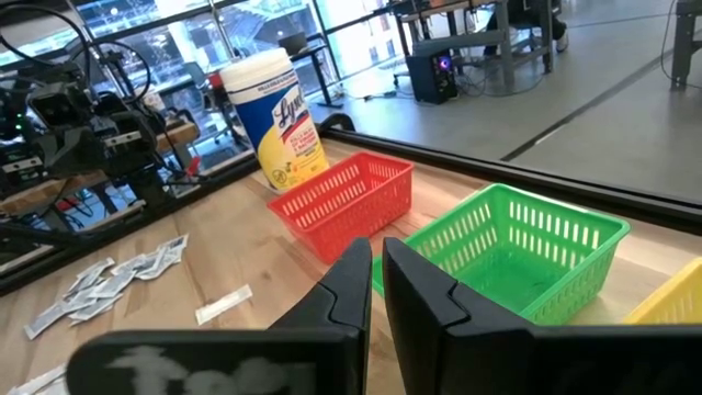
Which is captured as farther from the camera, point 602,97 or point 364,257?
point 602,97

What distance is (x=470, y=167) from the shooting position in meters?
0.455

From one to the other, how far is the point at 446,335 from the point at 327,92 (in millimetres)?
4208

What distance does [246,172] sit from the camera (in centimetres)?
74.4

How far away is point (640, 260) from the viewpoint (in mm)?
268

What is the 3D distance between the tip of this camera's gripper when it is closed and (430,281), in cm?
3.2

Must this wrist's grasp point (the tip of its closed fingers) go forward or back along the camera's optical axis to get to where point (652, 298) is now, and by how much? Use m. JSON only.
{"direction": "forward", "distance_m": 0.072}

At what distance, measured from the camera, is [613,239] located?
21.9 centimetres

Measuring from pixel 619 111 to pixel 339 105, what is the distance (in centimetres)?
270.0

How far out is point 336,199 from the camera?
47.6cm

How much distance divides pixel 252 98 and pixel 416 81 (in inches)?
117.24

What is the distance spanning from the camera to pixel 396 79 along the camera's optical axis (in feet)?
12.891

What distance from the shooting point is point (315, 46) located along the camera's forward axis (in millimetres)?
4119

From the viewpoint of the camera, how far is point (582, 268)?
0.698 feet

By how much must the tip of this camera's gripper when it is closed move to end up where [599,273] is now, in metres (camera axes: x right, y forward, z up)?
(0.154, 0.124, -0.031)

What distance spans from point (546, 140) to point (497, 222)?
2050 mm

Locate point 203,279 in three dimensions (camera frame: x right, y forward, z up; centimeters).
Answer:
(-17.9, 43.8, -10.0)

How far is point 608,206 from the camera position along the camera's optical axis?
0.323 metres

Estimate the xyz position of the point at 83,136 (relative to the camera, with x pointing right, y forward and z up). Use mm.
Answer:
(-346, 461, 80)

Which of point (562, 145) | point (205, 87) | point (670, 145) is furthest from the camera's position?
point (205, 87)

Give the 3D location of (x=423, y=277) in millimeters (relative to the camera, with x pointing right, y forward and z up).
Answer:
(17, 80, -18)

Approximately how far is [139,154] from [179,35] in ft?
13.121

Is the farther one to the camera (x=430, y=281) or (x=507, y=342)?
(x=430, y=281)

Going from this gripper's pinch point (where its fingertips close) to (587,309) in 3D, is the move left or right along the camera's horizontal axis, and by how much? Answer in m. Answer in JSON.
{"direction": "right", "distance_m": 0.155}

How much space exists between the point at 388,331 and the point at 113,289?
0.402 metres

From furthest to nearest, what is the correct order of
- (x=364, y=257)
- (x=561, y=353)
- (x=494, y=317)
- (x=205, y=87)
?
(x=205, y=87), (x=364, y=257), (x=494, y=317), (x=561, y=353)

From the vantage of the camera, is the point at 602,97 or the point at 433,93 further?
the point at 433,93
